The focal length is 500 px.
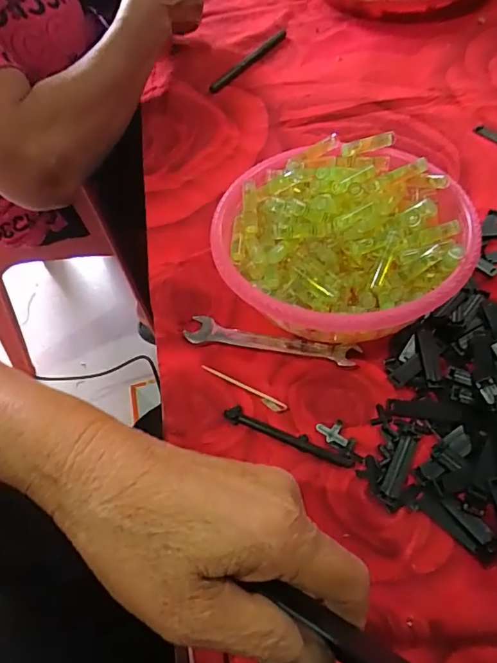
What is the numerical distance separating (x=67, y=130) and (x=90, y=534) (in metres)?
0.353

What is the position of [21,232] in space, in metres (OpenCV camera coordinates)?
(-0.285, -0.124, 0.624)

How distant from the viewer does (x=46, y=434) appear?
195mm

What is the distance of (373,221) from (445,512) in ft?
0.611

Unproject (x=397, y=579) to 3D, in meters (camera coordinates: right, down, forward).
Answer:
(0.074, 0.123, 0.247)

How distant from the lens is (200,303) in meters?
0.356

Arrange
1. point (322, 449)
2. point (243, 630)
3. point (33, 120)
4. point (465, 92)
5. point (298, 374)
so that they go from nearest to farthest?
point (243, 630)
point (322, 449)
point (298, 374)
point (33, 120)
point (465, 92)

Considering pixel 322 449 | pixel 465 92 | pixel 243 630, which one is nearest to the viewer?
pixel 243 630

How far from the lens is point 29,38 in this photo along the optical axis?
495mm

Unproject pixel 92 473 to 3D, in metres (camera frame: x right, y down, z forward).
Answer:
(-0.059, 0.054, 0.189)

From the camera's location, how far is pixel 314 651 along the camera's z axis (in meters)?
0.192

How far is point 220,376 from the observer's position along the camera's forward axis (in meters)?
0.323

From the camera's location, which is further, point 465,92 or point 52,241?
point 52,241

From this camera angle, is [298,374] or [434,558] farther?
[298,374]

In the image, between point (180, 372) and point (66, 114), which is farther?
point (66, 114)

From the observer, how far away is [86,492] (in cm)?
18.6

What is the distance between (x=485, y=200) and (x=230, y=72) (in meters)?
0.309

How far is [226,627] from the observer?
0.595 ft

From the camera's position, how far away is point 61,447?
19.3 cm

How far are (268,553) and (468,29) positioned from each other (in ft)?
2.011

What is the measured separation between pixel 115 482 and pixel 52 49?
498 millimetres

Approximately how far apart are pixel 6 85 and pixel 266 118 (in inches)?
8.90

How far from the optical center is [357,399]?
0.308 metres
